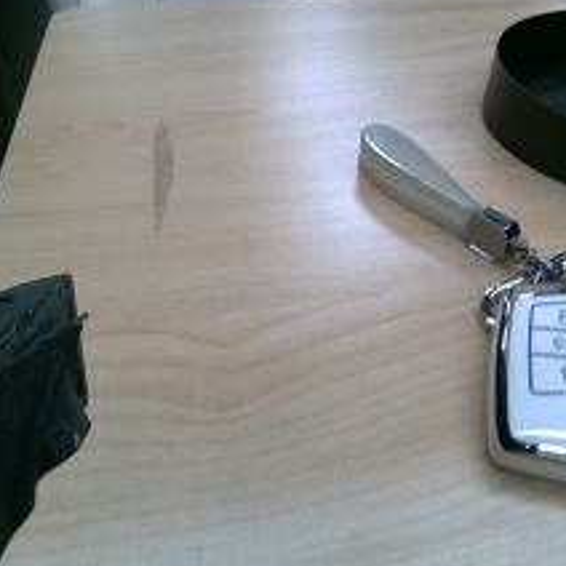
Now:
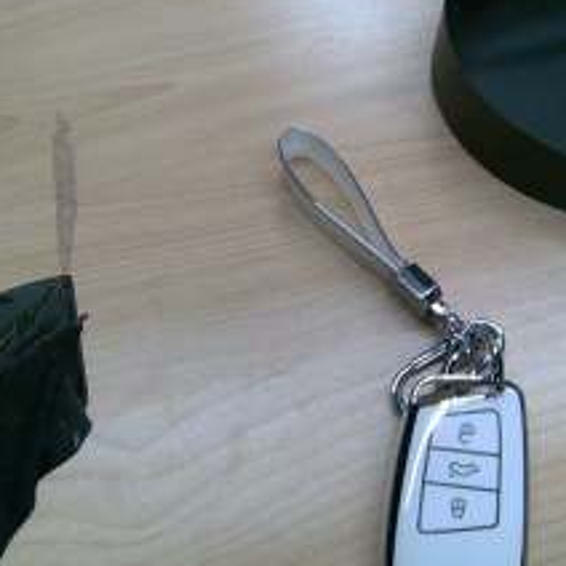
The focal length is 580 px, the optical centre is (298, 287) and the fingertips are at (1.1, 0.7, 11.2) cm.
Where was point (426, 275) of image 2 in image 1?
[503, 216]
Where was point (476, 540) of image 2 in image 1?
out of view
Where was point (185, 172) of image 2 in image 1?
[273, 161]
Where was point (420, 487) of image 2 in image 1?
[527, 357]
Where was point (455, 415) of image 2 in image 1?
[552, 303]
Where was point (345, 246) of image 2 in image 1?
[423, 211]
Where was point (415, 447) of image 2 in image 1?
[516, 327]
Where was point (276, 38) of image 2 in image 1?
[349, 90]
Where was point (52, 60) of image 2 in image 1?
[157, 92]
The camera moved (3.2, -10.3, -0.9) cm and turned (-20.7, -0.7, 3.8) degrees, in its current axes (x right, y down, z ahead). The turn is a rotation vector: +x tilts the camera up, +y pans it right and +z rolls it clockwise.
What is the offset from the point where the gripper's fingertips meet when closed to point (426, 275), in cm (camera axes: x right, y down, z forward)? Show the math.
Match in image 1: (503, 216)
Lens distortion: small
Without the rotation = (503, 216) rotated by (20.7, 0.7, -3.8) degrees = (524, -35)
Parallax in y = -35 − 275 = -310 px
Pixels from centre = -35 − 287 = -322 px
Depth = (focal length × move down − pixels from centre × move ahead) / parallax = (580 × (-10.3) − (-322) × (-0.9)) / (-310) = (-5974 − 289.8) / (-310) = -6263.8 / (-310) = 20.2 cm
Right of the camera = (x − centre x) × depth / focal length = (426 − 298) × 20.2 / 580 = 4.5 cm
Down from the camera = (y − centre y) × depth / focal length = (275 − 287) × 20.2 / 580 = -0.4 cm
From the fingertips = (right, down, depth) − fingertips = (4.5, -0.4, 20.2) − (1.1, 0.7, 11.2) = (3.4, -1.1, 9.0) cm
Between the fingers? no
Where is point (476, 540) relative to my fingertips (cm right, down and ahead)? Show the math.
Match in image 1: out of view, so can't triangulate
Depth by eye ≈ 16.4 cm
Right of the camera = (x − centre x) × depth / focal length = (476 − 298) × 16.4 / 580 = 5.0 cm
Down from the camera = (y − centre y) × depth / focal length = (540 − 287) × 16.4 / 580 = 7.2 cm
From the fingertips = (right, down, depth) − fingertips = (5.0, 7.2, 16.4) − (1.1, 0.7, 11.2) = (3.9, 6.5, 5.2) cm
Between the fingers? no
